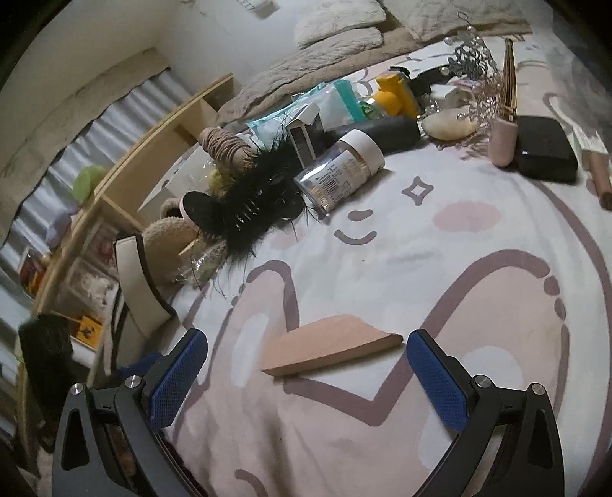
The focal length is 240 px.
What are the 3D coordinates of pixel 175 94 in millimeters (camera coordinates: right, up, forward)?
(-831, 1056, 1022)

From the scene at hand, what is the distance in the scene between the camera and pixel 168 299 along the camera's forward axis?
35.0cm

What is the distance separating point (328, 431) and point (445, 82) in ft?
1.334

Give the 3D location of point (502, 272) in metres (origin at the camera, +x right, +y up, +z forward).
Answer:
(0.106, -0.005, 0.096)

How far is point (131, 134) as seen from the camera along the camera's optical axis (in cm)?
83.6

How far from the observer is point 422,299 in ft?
0.395

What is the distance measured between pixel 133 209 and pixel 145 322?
887 mm

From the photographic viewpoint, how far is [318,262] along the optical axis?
188mm

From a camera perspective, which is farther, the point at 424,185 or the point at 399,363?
the point at 424,185

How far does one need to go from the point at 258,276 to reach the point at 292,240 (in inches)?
1.94

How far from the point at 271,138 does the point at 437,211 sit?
10.08 inches

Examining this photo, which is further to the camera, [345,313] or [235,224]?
[235,224]

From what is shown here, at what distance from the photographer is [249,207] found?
252 mm

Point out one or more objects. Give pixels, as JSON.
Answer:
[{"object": "black case", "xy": [545, 149]}]

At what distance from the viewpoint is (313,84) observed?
643mm

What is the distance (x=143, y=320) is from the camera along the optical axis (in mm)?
238

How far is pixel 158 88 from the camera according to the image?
0.908 meters

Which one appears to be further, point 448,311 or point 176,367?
point 448,311
